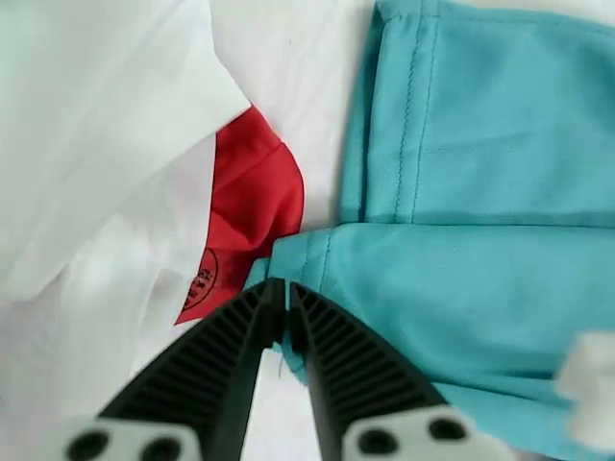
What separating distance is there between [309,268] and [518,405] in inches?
4.06

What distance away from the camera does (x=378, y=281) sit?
0.16 m

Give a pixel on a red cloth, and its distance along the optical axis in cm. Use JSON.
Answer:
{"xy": [255, 206], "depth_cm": 15.2}

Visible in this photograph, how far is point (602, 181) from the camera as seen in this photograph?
173mm

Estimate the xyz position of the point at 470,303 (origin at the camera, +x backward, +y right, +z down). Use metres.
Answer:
(-0.167, 0.063, 0.027)

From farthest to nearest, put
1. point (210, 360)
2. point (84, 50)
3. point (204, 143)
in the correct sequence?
point (204, 143) → point (84, 50) → point (210, 360)

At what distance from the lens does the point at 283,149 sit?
0.497 feet

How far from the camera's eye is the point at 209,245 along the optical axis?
0.498 feet

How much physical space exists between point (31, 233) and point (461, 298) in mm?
146

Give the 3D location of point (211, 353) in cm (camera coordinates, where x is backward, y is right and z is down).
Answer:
(-9.6, -2.1, 2.7)

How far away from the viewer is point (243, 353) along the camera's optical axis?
3.85 inches

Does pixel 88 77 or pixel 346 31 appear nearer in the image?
pixel 88 77

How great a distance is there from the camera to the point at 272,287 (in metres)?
0.13

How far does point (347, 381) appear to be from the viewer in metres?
0.09

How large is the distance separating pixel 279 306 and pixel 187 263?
0.140 ft

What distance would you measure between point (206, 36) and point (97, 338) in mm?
105

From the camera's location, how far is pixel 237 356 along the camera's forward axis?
0.317ft

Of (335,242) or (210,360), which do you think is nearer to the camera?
(210,360)
